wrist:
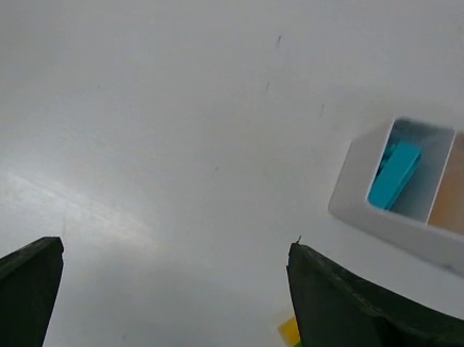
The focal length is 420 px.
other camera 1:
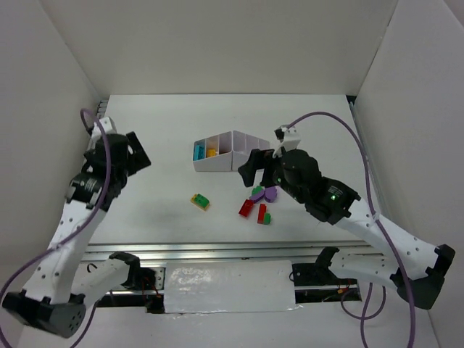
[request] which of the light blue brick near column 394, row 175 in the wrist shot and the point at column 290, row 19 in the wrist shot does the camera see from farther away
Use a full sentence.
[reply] Looking at the light blue brick near column 394, row 175 in the wrist shot and the point at column 290, row 19 in the wrist shot, the one further back is the point at column 290, row 19 in the wrist shot.
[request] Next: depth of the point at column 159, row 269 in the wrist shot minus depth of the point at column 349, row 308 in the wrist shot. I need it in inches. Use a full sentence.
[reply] Relative to the point at column 349, row 308 in the wrist shot, the point at column 159, row 269 in the wrist shot is further back by 11.6 inches.
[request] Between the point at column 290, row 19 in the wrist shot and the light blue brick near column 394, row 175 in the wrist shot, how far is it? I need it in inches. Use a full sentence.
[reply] Measured in 3D, the distance from the light blue brick near column 394, row 175 in the wrist shot to the point at column 290, row 19 in the wrist shot is 8.3 inches.
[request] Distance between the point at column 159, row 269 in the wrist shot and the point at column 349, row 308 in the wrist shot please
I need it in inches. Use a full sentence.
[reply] The point at column 349, row 308 in the wrist shot lies at a distance from the point at column 159, row 269 in the wrist shot of about 12.4 inches.
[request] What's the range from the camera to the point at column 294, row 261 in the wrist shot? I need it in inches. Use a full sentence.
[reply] The depth of the point at column 294, row 261 in the wrist shot is 5.6 inches.
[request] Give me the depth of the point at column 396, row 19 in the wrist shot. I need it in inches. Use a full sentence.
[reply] The distance between the lens and the point at column 396, row 19 in the wrist shot is 20.2 inches.
